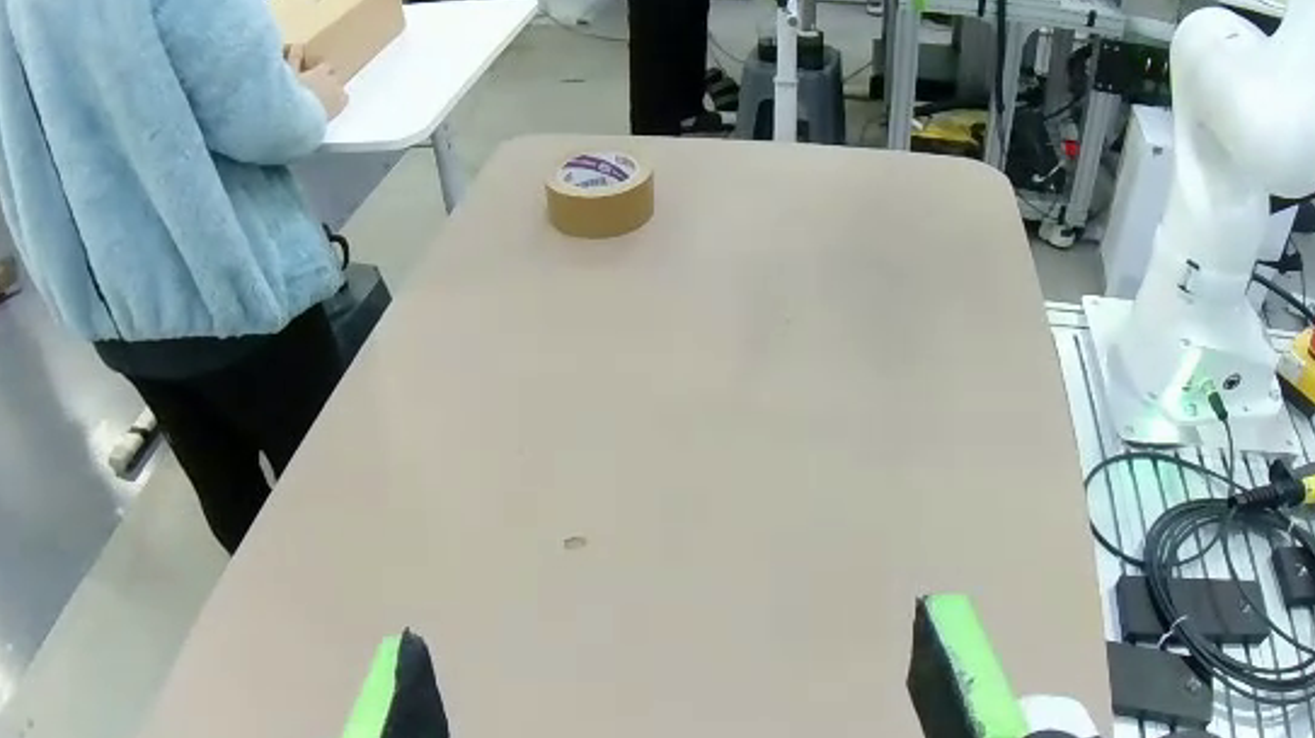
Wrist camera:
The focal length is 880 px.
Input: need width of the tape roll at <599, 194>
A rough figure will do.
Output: roughly 11 cm
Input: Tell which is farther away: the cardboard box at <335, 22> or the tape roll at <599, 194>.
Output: the cardboard box
